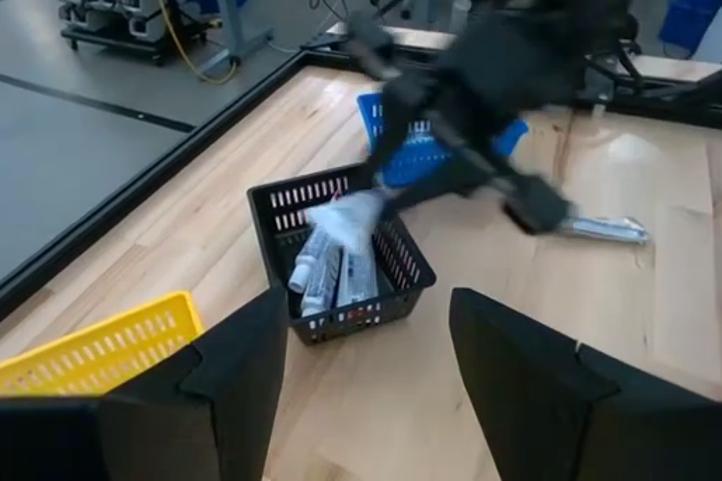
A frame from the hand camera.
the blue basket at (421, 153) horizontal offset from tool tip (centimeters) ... 7.7 to the right
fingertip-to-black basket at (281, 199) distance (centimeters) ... 31.2
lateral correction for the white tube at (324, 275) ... left
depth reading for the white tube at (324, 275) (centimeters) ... 36.4
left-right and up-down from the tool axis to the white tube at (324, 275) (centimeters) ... 1.6 to the left and 10.1 down
